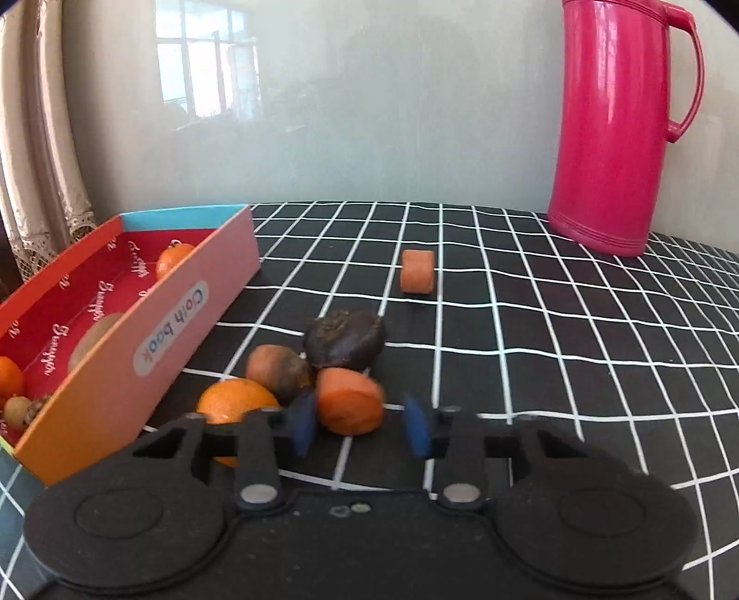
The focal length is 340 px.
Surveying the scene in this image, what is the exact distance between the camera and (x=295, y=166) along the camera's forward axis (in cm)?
43.5

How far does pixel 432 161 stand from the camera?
0.398 m

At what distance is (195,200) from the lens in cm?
49.0

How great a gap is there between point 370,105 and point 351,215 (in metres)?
0.150

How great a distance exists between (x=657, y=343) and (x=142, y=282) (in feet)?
1.446

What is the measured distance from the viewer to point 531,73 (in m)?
0.301

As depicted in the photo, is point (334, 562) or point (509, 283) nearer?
point (334, 562)

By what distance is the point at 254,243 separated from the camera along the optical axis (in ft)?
0.893

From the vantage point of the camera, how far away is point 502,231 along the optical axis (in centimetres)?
33.3

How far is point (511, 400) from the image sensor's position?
0.165 metres

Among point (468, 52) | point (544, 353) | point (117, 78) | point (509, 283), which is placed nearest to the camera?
point (544, 353)

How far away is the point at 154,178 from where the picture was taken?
1.562 ft

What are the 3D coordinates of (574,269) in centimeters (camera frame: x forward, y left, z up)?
(26.9, -19.4, 4.1)

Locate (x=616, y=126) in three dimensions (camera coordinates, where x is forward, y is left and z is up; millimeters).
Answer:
(230, -250, 185)

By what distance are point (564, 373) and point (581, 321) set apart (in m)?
0.060

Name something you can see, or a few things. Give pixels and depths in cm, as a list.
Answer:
- brown-orange fruit (278,371): 15.3 cm
- pink jug (614,130): 23.4 cm
- dark fruit (343,339): 16.9 cm
- loose tangerine (233,400): 12.2 cm
- orange chunk (350,407): 14.3 cm

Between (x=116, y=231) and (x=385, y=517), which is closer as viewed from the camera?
(x=385, y=517)

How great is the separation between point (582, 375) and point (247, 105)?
48.5 centimetres
